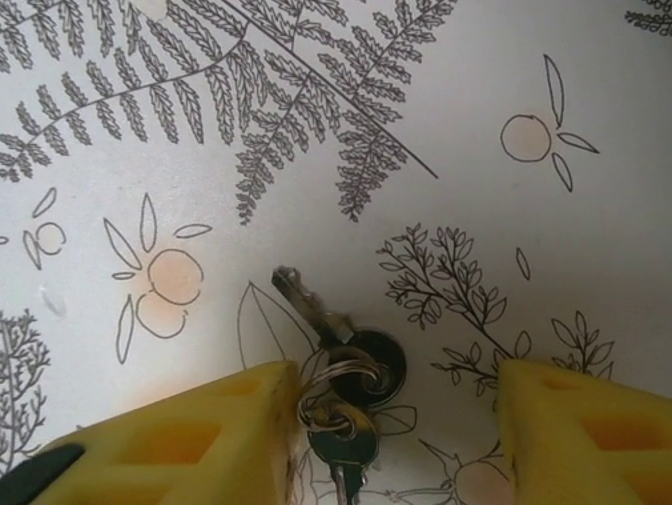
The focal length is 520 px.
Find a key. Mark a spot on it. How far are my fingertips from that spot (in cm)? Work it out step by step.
Where the fingertips would meet: at (400, 383), depth ~ 9.3 cm
Key: at (350, 448), depth ~ 9.5 cm
Forward = object depth - fingertip depth = 9.5 - 9.3 = 0.2 cm
Right of the fingertips ~ -0.9 cm
Down from the fingertips ~ 1.3 cm
Distance = sqrt(forward**2 + right**2 + down**2) = sqrt(0.2**2 + (-0.9)**2 + 1.3**2) = 1.6 cm
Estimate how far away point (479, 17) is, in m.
0.09
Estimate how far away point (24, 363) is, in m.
0.10
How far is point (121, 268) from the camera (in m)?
0.10
